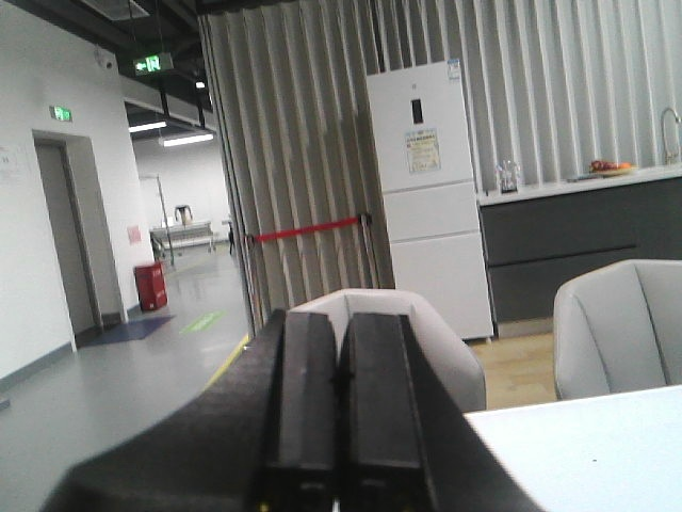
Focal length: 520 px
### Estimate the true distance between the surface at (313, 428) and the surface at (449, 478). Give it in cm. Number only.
2.1

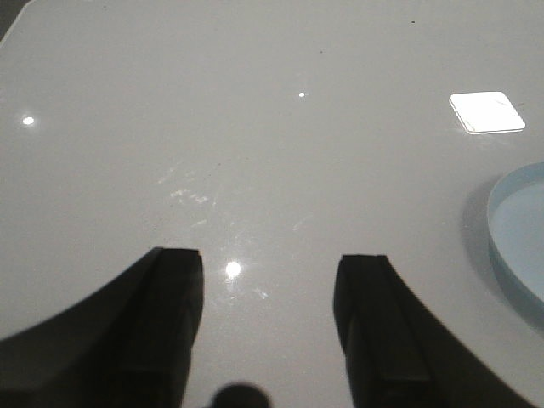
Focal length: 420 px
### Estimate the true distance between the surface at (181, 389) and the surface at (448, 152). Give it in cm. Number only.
42.3

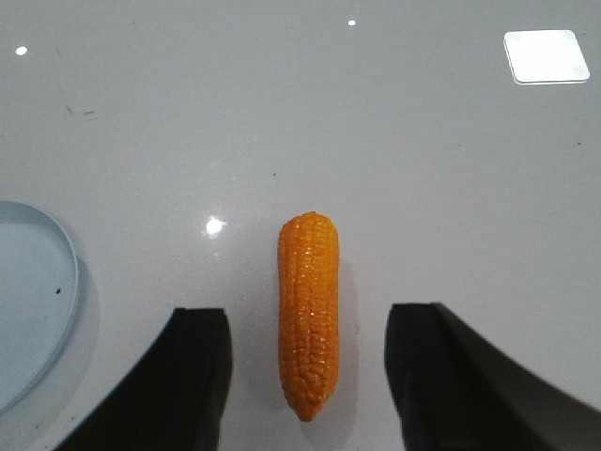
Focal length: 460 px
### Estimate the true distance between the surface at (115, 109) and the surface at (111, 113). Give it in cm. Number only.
0.6

